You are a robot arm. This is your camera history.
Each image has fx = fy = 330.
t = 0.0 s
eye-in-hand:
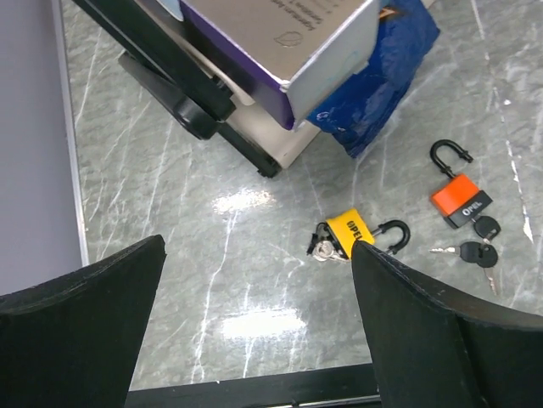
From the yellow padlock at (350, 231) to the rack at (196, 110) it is 22.9 cm.
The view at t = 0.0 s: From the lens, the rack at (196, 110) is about 16.5 cm away.
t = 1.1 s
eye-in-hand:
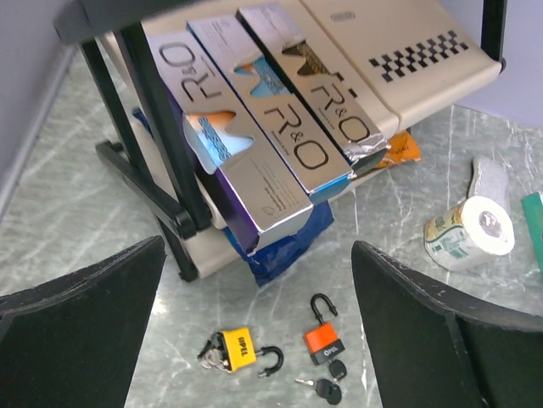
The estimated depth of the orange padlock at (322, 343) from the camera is 44.3 cm.
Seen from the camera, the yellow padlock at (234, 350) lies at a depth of 40.4 cm.
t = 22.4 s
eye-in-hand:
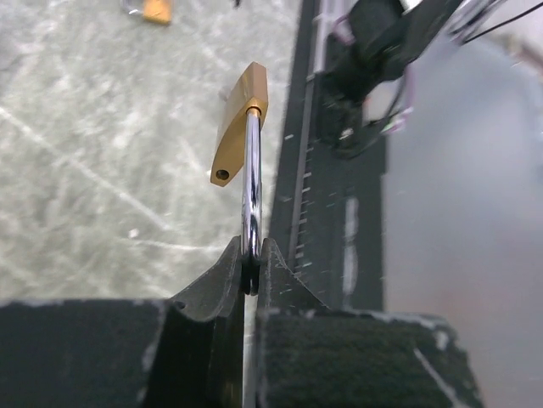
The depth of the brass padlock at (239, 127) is 16.3 cm.
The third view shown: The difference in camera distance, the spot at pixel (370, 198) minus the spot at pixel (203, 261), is 9.9 cm.
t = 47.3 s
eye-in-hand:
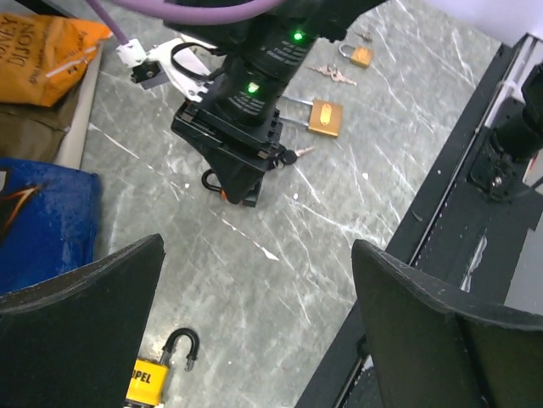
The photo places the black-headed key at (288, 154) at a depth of 46.1 cm.
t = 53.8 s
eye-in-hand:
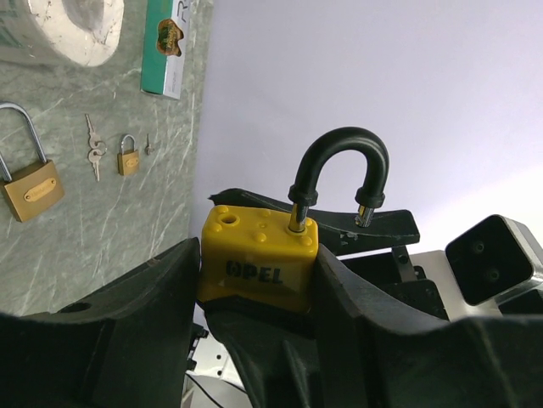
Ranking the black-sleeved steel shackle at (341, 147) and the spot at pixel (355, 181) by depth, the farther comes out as the spot at pixel (355, 181).
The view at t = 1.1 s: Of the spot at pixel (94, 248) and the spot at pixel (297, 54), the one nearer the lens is the spot at pixel (297, 54).
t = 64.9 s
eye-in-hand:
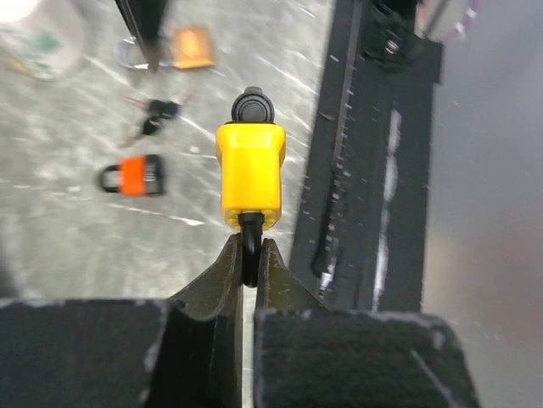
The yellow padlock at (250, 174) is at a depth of 12.6 cm.
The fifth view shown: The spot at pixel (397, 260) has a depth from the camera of 20.3 cm.
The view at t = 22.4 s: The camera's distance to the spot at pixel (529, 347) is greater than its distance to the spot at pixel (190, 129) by 6.9 cm.
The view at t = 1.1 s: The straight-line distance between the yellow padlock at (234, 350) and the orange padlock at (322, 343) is 12.2 cm.
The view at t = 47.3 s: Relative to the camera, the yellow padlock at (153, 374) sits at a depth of 31.9 cm.
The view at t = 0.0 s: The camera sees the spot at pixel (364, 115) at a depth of 31.6 cm.
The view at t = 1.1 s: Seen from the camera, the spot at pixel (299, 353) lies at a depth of 45.1 cm.
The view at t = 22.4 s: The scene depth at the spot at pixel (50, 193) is 30.7 cm.
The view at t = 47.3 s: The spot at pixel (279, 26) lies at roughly 24.7 cm from the camera.
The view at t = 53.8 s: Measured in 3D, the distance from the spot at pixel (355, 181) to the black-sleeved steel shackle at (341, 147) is 59.5 cm.
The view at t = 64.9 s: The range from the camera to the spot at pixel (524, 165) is 42.7 cm.
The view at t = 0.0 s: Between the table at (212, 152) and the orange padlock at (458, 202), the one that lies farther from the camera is the table.
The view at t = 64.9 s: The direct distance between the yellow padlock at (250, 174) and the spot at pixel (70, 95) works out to 37.9 cm.
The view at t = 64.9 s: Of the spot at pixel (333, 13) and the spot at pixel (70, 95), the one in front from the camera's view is the spot at pixel (70, 95).
